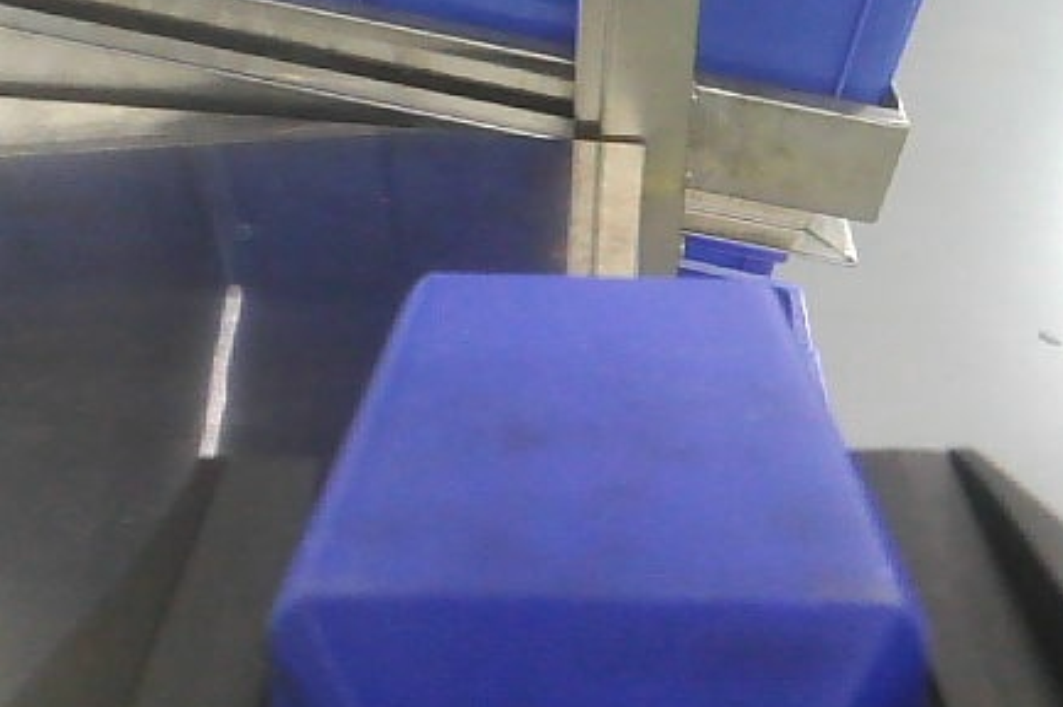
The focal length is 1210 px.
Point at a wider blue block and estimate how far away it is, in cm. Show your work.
Pixel: (595, 595)
Opposite edges: (298, 556), (892, 556)
Apparent span = 892 - 298 = 594 px
Real span: about 3.8 cm
Distance from the camera = focal length * real span / apparent span = 1210 * 3.8 / 594 = 7.7 cm
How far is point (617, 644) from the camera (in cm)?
7.3
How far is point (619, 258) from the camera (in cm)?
55.7
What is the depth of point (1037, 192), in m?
2.124
